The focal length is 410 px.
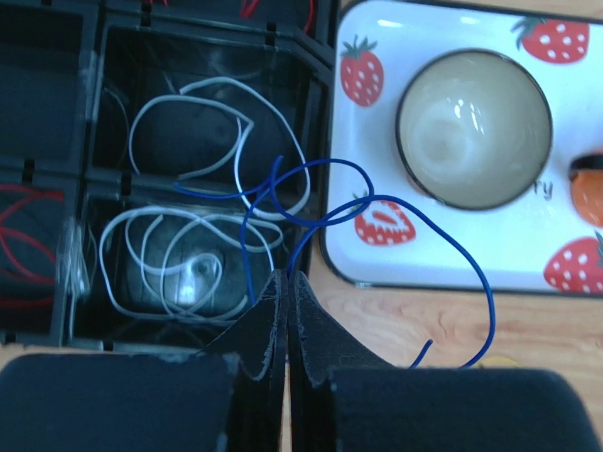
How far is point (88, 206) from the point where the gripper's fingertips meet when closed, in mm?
200

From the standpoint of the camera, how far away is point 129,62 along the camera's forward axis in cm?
33.0

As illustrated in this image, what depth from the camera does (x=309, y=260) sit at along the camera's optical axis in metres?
0.353

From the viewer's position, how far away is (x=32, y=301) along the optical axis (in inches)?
13.64

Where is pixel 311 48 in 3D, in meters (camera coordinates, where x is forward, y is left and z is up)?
(0.316, -0.007, 0.137)

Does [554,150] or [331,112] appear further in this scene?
[554,150]

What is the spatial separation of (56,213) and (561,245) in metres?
0.477

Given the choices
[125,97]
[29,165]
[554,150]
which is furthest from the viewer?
[554,150]

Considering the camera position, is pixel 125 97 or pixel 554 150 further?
pixel 554 150

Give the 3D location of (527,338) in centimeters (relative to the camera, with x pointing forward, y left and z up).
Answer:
(40.6, -22.3, -11.1)

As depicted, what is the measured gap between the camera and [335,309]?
0.383 metres

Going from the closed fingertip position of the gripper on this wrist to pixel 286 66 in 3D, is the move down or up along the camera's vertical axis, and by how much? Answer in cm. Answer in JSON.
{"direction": "up", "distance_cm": 14.8}

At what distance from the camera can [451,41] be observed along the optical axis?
390mm

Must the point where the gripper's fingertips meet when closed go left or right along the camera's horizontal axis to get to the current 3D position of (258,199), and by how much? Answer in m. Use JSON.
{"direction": "left", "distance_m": 0.027}

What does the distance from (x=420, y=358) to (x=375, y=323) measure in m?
0.056

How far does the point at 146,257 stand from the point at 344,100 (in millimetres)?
230

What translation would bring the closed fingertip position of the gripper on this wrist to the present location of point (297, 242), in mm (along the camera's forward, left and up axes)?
(186, -1, 7)

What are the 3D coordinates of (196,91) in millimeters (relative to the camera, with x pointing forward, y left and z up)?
(364, 95, 120)

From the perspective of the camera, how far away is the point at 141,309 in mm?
359

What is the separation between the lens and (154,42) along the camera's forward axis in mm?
305

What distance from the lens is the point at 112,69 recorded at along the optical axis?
0.976 feet

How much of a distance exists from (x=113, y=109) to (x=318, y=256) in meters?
0.211

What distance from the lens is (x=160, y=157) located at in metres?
0.362

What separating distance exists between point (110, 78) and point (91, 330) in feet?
0.616

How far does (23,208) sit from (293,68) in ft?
0.862

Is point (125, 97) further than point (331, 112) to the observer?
No

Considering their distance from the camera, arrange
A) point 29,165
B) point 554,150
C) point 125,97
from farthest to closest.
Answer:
point 554,150 → point 125,97 → point 29,165
